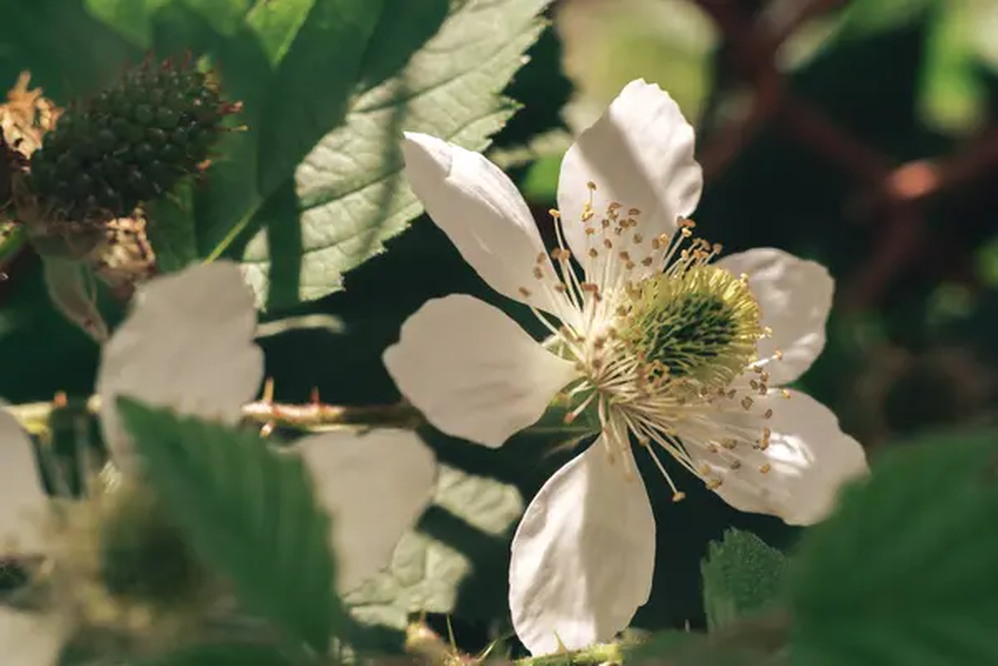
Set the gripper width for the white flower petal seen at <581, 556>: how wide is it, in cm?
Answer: Roughly 1.0 cm.
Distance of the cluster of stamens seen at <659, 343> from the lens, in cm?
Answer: That's 14.4 cm.
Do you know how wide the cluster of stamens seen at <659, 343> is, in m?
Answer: I'd put it at 0.017 m.
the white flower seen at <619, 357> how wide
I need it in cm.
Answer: 3.4 cm or so.
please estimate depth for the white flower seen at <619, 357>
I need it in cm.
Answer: Estimated at 14.4 cm.
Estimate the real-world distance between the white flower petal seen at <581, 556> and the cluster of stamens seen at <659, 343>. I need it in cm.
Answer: Looks like 1.9 cm.
